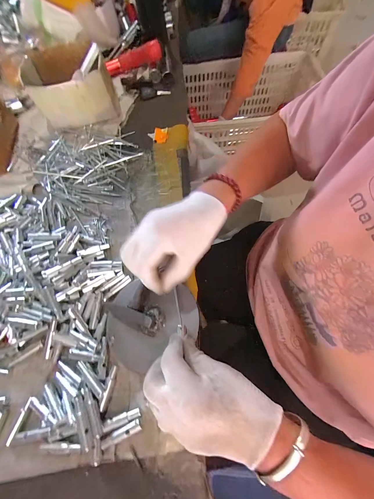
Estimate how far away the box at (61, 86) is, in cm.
46.1
